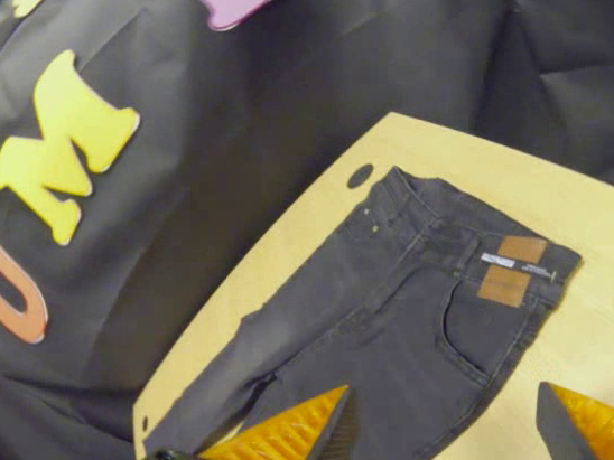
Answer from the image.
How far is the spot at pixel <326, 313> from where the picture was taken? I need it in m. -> roughly 0.400 m
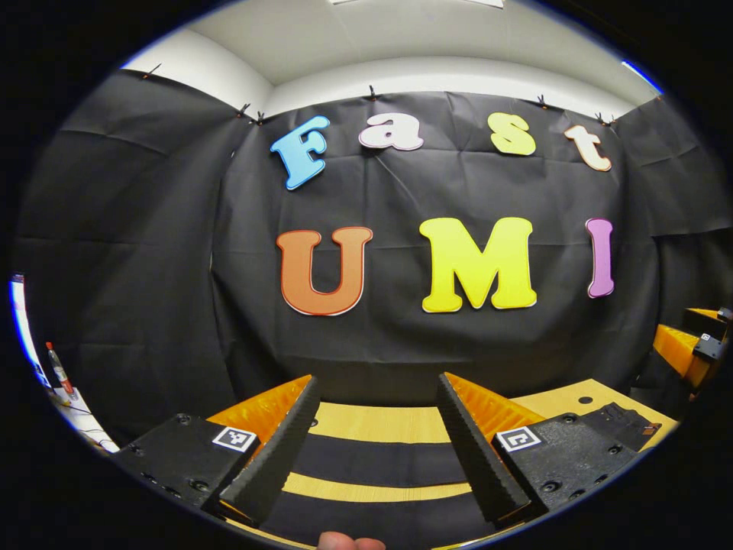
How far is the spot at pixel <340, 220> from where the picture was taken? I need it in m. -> roughly 0.718 m
